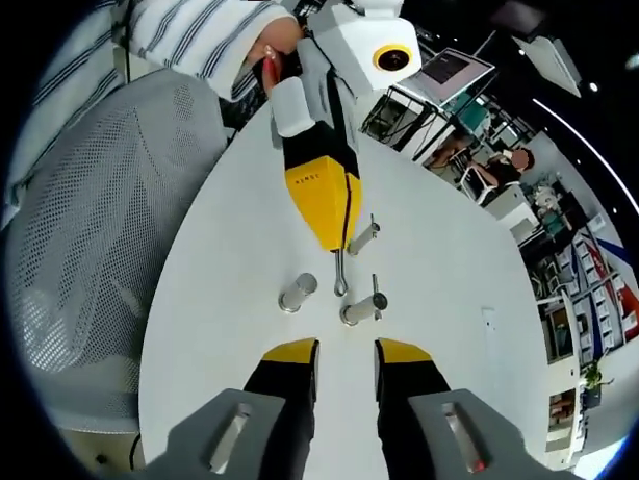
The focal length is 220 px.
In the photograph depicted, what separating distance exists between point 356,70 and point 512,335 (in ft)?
2.193

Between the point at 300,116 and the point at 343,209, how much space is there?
0.054 m

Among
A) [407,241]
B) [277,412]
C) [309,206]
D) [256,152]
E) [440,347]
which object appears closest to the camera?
[277,412]

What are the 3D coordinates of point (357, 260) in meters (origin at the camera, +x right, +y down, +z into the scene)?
(0.054, 0.029, 0.309)

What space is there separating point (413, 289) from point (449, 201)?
0.383 metres

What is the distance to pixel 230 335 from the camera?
19.5 cm

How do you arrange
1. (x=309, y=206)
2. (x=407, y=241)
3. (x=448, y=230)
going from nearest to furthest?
(x=309, y=206) → (x=407, y=241) → (x=448, y=230)

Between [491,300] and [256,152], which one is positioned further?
[491,300]

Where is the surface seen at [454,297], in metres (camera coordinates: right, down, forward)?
(0.253, 0.108, 0.353)

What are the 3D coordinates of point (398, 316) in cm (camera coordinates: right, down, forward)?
(10.9, 10.7, 28.4)

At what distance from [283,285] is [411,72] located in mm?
244

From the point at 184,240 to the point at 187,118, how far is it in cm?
17.3

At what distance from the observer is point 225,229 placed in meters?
0.255

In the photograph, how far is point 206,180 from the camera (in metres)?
0.280

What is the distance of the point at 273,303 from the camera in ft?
0.759

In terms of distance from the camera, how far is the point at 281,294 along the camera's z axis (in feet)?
0.789

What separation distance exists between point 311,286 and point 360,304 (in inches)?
2.78

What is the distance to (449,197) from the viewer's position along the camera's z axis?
1.898ft

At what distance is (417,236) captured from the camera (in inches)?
15.71

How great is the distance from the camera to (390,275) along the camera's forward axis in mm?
318

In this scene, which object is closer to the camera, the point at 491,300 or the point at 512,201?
the point at 491,300

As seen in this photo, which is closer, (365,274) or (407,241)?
(365,274)

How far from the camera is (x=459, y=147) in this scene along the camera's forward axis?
1.791 meters
